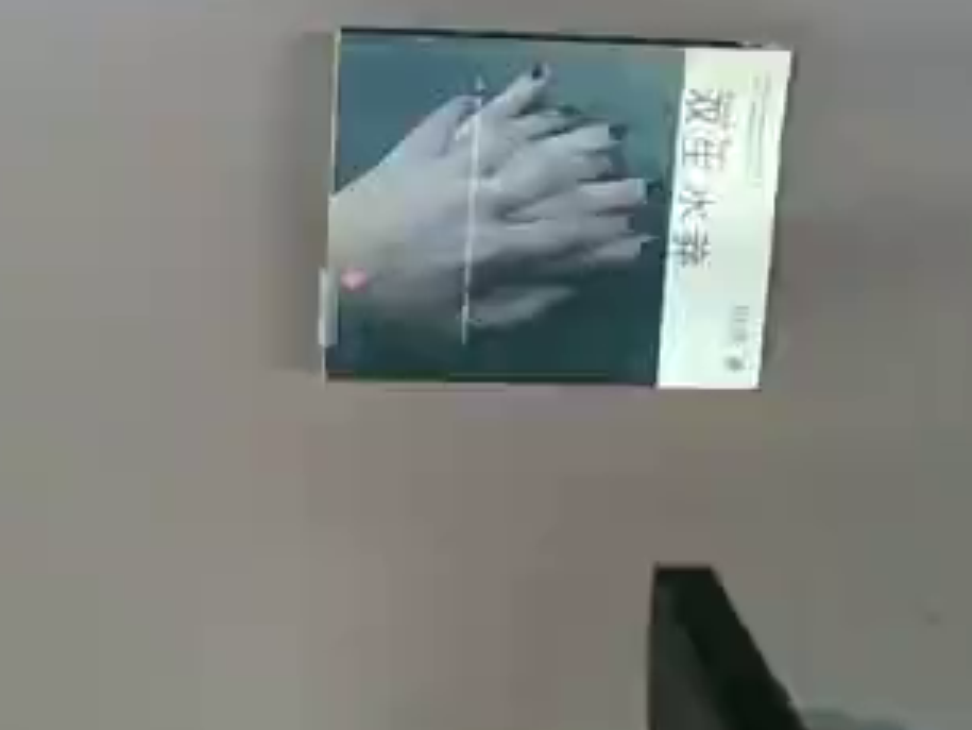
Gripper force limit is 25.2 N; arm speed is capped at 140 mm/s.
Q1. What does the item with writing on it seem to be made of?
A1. Paper or card

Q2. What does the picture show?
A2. A book-like item with pale hands on a teal cover and a white strip of Chinese characters lies on a plain grey surface, with a dark gripper part at the bottom edge.

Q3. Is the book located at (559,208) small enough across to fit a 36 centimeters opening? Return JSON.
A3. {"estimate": true}

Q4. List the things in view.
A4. A book-like item, a grey surface, a dark gripper part

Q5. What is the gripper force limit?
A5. 25.2 N

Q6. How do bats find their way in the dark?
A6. Many bats use echolocation, making calls and listening for the echoes.

